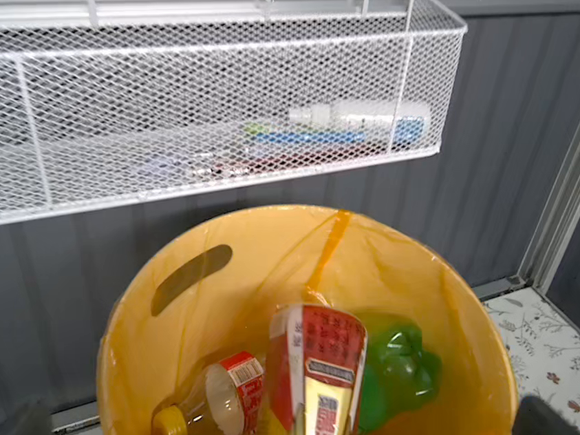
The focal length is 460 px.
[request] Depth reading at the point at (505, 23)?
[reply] 529 mm
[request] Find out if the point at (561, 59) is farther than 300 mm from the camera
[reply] Yes
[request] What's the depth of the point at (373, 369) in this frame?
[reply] 406 mm
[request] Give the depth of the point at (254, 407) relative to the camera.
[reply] 423 mm
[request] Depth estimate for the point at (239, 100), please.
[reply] 321 mm
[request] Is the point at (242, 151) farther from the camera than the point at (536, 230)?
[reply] No
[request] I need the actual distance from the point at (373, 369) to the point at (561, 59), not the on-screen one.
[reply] 464 mm
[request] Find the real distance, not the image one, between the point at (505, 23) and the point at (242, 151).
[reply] 377 mm
